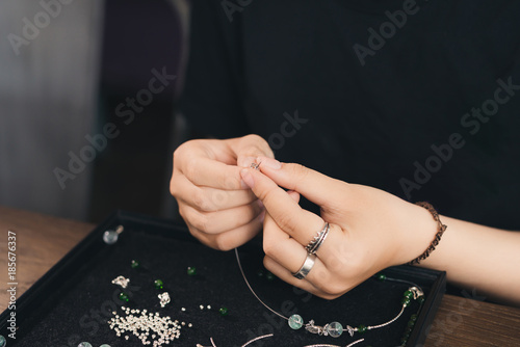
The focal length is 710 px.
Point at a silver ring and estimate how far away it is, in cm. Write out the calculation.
Pixel: (317, 240)
Edges: (308, 252), (329, 225)
Size in the image = √((329 - 308)² + (252 - 225)²) = 34 px
Physical size ≈ 2.7 cm
Depth = focal length × physical size / size in the image = 710 × 2.7 / 34 = 56.4 cm
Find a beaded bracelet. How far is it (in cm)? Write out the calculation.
Pixel: (436, 235)
Edges: (418, 263), (431, 204)
Size in the image = √((431 - 418)² + (263 - 204)²) = 60 px
Physical size ≈ 5.2 cm
Depth = focal length × physical size / size in the image = 710 × 5.2 / 60 = 61.5 cm
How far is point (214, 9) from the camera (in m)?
0.85
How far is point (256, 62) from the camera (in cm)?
82.6
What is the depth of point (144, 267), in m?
0.62
